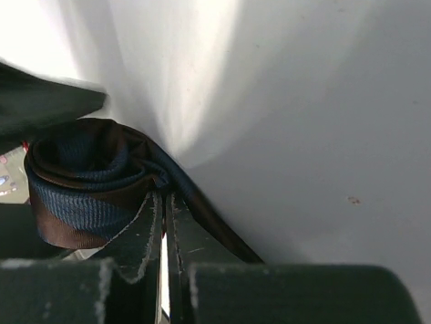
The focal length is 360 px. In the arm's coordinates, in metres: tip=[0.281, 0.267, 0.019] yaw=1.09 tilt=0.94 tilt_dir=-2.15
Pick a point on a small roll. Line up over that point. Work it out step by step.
Small roll: at (78, 182)
Where the gripper would land: (166, 197)
Error right in the picture ≈ -0.018 m
Error up in the picture ≈ 0.013 m
Picture right, in the arm's axes = (cos(yaw), sin(yaw)) = (cos(1.09), sin(1.09)) = (0.462, 0.887)
Picture up, in the arm's axes = (-sin(yaw), cos(yaw)) = (-0.887, 0.462)
Move = error right × picture right + error up × picture up = -0.018 × (0.462, 0.887) + 0.013 × (-0.887, 0.462) = (-0.020, -0.010) m
Goal = tip + move = (0.281, 0.267) + (-0.020, -0.010) = (0.261, 0.257) m
Length of the move = √((-0.020)² + (-0.010)²) = 0.022 m
Already lined up (within 0.02 m)? 0.022 ≥ 0.02, so no
